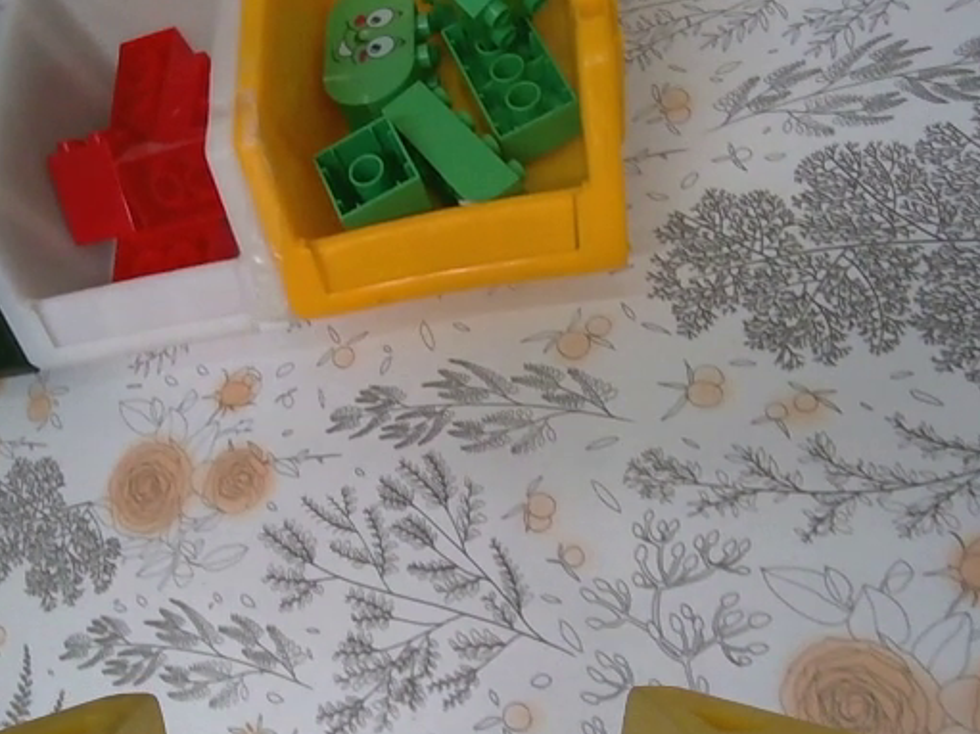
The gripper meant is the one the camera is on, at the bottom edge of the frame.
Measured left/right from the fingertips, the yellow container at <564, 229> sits six centimetres right.
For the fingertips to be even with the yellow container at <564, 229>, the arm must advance eighteen centimetres.
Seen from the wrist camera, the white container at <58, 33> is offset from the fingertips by fifteen centimetres left.
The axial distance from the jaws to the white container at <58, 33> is thirty-one centimetres.
